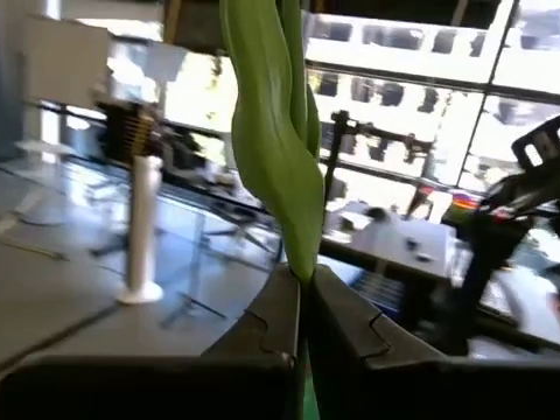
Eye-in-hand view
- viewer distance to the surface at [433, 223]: 1.45 meters
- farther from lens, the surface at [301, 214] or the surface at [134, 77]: the surface at [134, 77]
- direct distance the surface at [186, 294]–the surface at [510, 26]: 3.03 meters
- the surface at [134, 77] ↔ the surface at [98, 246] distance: 1.41 meters
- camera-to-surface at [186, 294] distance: 2.61 meters
